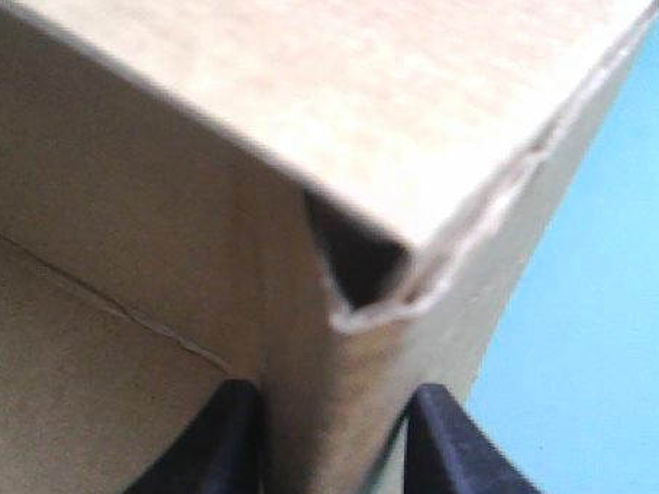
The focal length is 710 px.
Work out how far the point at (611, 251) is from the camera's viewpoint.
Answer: 31.7 cm
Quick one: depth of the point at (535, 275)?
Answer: 30.8 cm
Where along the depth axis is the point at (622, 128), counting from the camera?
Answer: 35.9 cm
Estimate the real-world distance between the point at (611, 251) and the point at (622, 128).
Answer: 7.7 cm
